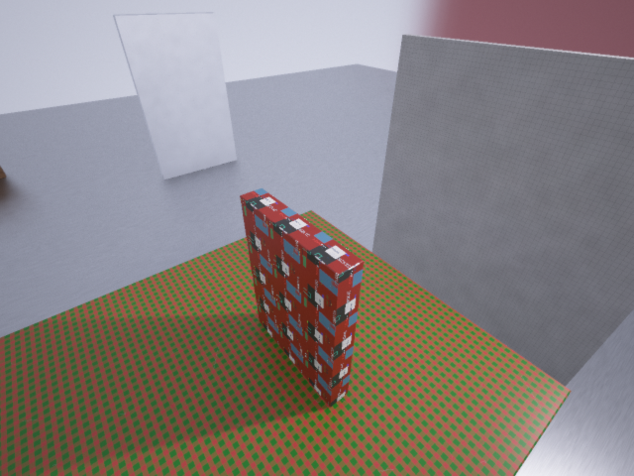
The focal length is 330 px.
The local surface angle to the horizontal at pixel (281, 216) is 0 degrees.
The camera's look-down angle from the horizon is 37 degrees.
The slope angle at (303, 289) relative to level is 90 degrees.
